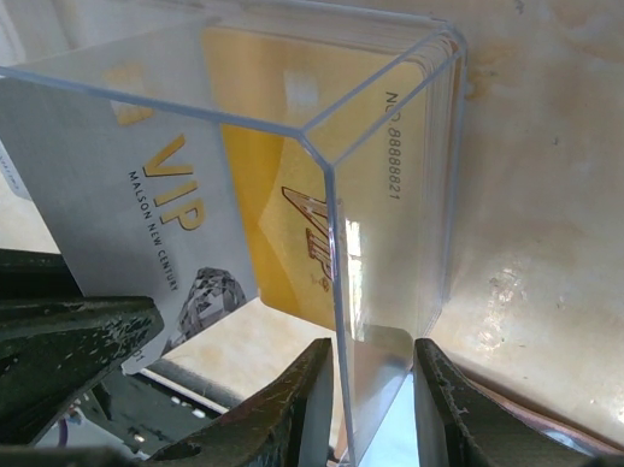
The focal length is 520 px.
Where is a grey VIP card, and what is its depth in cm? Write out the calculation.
Position in the image: (122, 164)
Opposite edges: (51, 232), (220, 142)
Span in the image = √((220 − 51)² + (232 − 142)²) = 191 px
Actual span ≈ 4.5 cm
Depth = focal length × actual span ÷ span in the image = 520 × 4.5 ÷ 191 = 12.3 cm
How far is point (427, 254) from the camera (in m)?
0.144
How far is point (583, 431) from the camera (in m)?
0.177
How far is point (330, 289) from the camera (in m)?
0.149
